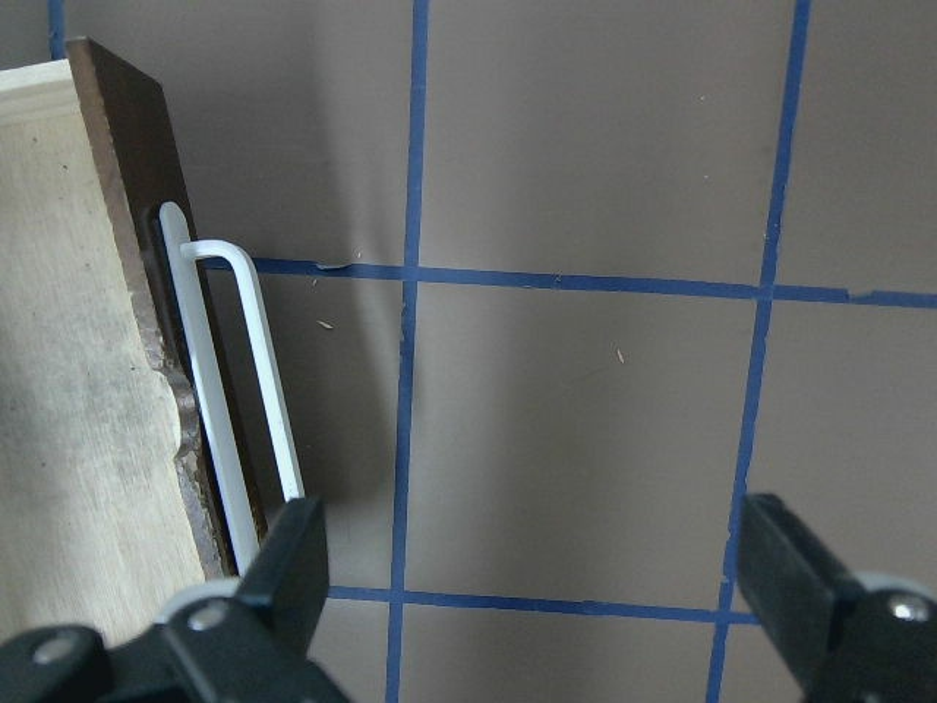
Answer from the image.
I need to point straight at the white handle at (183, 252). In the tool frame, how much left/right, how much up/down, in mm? Move the gripper 155 mm to the left and 49 mm up.
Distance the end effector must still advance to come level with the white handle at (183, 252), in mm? 172 mm from the fingertips.
